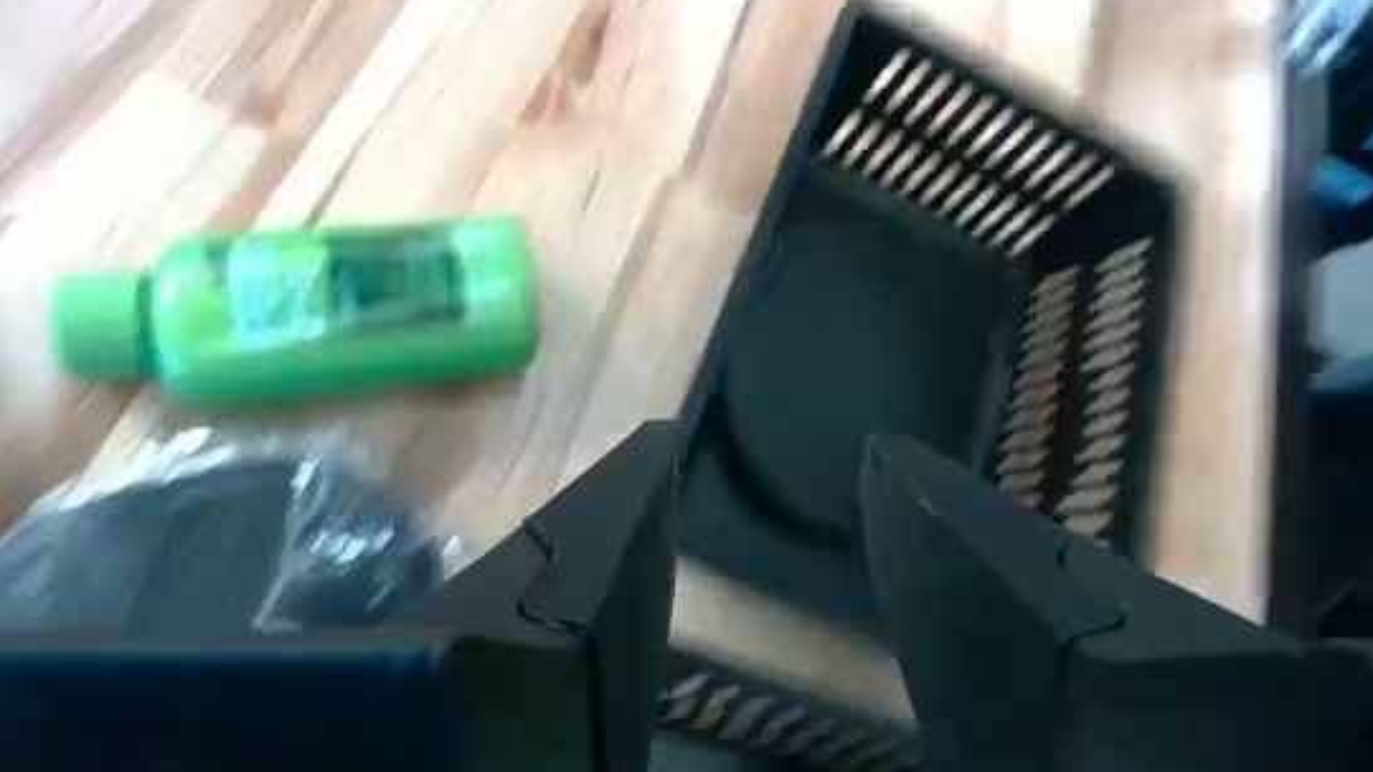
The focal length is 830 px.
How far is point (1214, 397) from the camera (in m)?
0.281
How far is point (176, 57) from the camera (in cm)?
21.3
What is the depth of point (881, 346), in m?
0.241
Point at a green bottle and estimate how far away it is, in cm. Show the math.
Location: (272, 313)
Endpoints: (288, 232), (301, 394)
Apparent size = √((301 - 288)² + (394 - 232)²) = 163 px
Actual size ≈ 3.7 cm
Distance = focal length × actual size / apparent size = 830 × 3.7 / 163 = 18.8 cm
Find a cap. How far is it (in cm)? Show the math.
Location: (97, 313)
Endpoints: (102, 272), (102, 377)
Apparent size = 377 - 272 = 105 px
Actual size ≈ 2.2 cm
Distance = focal length × actual size / apparent size = 830 × 2.2 / 105 = 17.4 cm
